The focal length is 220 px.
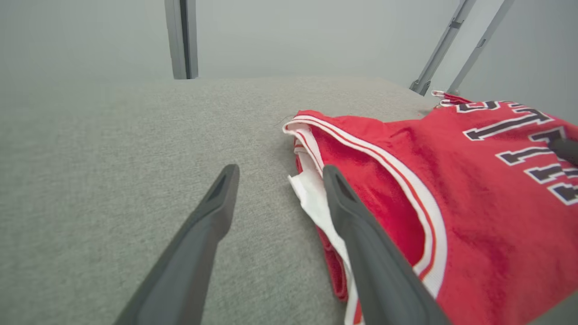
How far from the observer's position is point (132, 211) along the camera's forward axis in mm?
139

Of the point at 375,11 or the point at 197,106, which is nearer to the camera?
the point at 197,106

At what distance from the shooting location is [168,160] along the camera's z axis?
176 mm

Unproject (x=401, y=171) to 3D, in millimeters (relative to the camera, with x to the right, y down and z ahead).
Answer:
(85, 12, 165)

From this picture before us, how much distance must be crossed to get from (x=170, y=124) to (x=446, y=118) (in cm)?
25.8

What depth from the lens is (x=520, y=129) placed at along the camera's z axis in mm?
164

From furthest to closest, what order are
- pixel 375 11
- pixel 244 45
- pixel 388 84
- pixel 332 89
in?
pixel 375 11, pixel 244 45, pixel 388 84, pixel 332 89

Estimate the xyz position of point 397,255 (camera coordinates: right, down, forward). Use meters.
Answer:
(0.031, 0.029, 0.063)

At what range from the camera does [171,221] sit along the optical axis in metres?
0.138

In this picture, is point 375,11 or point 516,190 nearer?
point 516,190

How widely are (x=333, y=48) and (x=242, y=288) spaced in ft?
2.576

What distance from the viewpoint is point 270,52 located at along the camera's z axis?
663 mm

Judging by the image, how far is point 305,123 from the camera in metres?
0.195

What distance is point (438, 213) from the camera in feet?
0.482

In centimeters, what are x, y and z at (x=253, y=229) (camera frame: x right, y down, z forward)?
(-2.3, 4.9, 14.4)

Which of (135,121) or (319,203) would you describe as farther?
(135,121)

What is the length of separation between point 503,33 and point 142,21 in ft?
3.770

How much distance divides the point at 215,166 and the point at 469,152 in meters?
0.199

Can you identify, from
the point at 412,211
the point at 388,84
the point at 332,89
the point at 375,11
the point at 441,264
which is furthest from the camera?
the point at 375,11

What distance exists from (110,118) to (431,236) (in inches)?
11.20

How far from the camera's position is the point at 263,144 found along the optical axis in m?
0.212

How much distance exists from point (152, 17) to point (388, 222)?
60.6cm

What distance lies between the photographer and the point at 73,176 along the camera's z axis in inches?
5.90
